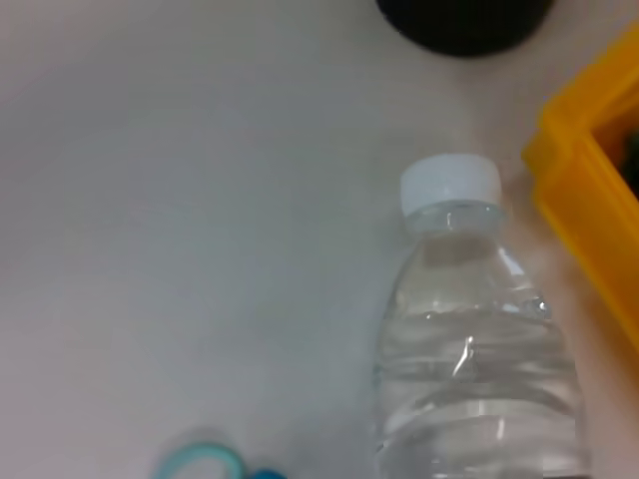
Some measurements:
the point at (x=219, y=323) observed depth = 218 mm
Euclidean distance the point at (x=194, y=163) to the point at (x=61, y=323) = 75 mm
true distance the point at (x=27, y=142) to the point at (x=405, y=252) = 149 mm
